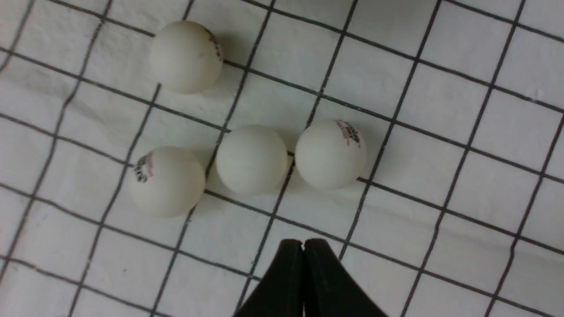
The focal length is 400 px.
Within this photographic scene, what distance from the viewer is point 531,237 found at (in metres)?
0.24

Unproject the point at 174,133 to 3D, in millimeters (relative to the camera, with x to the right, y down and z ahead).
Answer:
(-72, -20, 248)

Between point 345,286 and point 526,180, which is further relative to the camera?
point 526,180

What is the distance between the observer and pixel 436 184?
0.802ft

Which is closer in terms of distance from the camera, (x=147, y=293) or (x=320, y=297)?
(x=320, y=297)

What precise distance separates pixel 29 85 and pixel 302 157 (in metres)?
0.18

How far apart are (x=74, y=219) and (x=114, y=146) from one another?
5.1 centimetres

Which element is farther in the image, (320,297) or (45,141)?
(45,141)

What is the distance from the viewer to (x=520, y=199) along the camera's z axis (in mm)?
244

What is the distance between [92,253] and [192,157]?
9.0 centimetres

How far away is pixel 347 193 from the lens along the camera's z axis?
0.24 metres

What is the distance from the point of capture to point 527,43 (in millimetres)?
243

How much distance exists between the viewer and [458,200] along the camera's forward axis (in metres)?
0.24

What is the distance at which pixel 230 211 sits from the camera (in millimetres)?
246

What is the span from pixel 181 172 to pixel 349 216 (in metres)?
0.10

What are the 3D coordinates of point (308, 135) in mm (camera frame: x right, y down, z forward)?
(10, -17, 218)

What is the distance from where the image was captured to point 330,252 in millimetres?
105

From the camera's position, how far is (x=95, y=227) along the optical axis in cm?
24.7

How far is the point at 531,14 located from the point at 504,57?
0.101ft

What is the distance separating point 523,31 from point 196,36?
19.4 cm

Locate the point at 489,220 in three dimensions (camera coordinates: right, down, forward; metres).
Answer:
(0.121, 0.033, 0.244)
